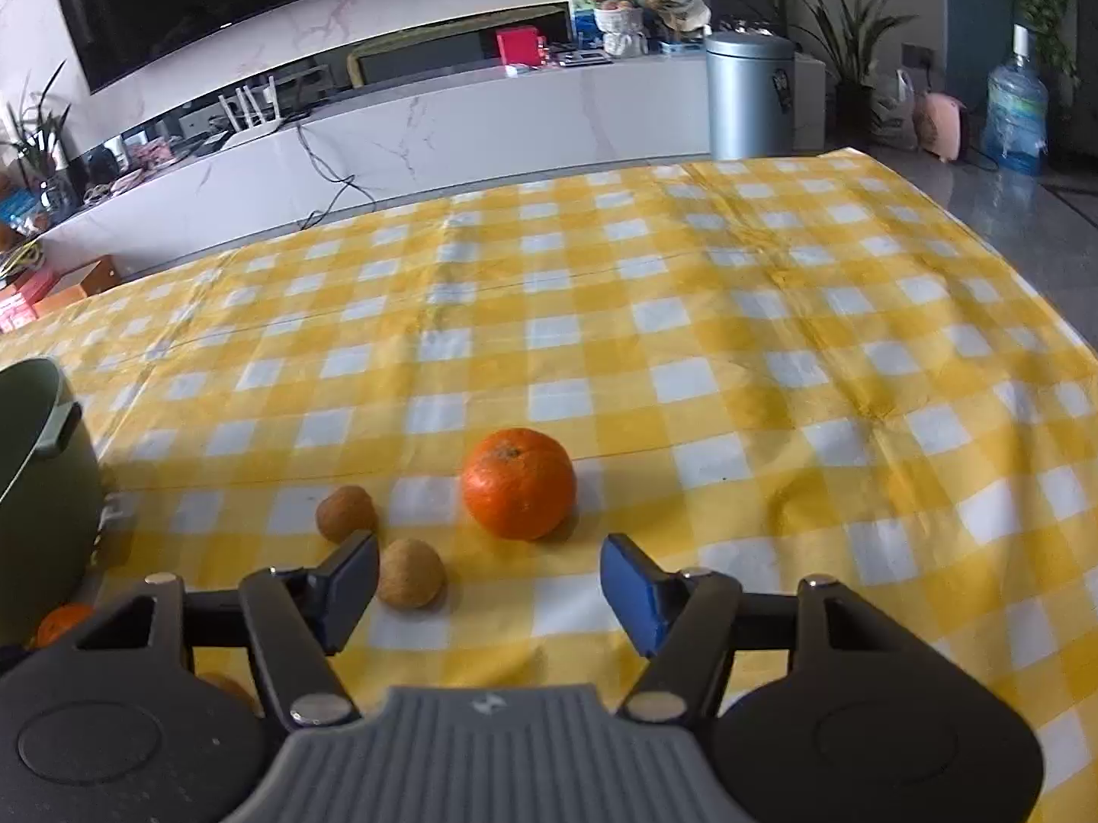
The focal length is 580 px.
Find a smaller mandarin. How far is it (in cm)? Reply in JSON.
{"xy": [520, 482], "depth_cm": 20.6}
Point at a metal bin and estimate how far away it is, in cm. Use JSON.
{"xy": [751, 94], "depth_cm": 118.8}
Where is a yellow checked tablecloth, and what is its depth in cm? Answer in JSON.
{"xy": [728, 322], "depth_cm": 29.6}
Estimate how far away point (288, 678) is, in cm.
6.2
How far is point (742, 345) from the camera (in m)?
0.280
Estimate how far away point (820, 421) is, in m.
0.233
